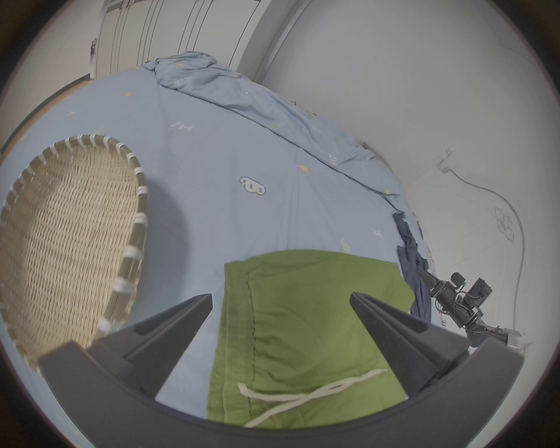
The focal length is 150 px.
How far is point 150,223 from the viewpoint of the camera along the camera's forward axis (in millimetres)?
157

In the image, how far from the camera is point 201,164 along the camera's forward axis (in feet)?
0.787

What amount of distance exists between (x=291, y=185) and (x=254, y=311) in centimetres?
26.3

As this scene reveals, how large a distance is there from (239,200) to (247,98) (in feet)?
1.333

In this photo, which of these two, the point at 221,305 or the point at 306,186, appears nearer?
the point at 221,305

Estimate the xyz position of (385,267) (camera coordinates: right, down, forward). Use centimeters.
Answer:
(27.2, 11.2, 33.8)

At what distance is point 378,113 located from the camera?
3.425 feet

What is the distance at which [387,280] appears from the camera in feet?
1.007

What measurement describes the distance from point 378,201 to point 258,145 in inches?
21.50

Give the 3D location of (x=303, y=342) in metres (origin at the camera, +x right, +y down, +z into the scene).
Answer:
(0.026, 0.139, 0.148)

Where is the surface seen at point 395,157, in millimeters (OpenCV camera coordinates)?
(1231, -718, 1307)

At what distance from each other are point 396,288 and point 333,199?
0.297 metres

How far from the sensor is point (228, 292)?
154mm

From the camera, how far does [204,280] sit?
16.2 cm

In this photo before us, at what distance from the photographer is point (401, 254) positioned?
0.463 m

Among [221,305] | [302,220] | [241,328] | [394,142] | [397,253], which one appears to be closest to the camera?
[241,328]

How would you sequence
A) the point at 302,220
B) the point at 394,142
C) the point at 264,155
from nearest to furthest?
the point at 302,220
the point at 264,155
the point at 394,142

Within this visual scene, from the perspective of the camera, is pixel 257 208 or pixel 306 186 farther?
pixel 306 186

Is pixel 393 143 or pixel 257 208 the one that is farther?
pixel 393 143

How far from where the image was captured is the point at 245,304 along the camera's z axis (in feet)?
0.502

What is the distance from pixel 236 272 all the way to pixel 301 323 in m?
0.101

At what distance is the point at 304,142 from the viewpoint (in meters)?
0.468

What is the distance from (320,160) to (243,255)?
423 millimetres
